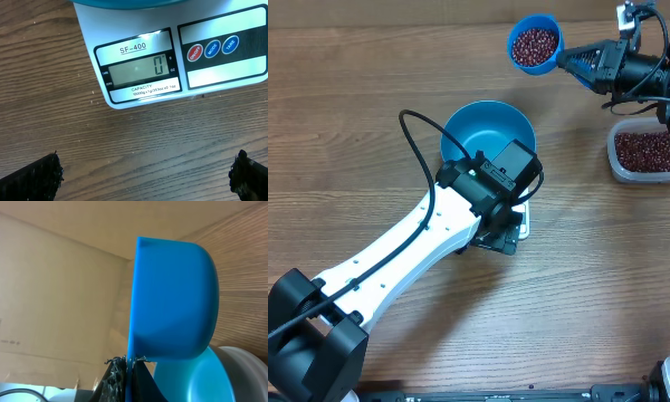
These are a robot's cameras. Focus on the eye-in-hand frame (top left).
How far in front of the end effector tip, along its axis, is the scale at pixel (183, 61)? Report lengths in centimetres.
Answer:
About 8.4 centimetres
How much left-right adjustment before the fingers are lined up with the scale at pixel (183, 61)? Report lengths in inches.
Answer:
1.1 inches to the right
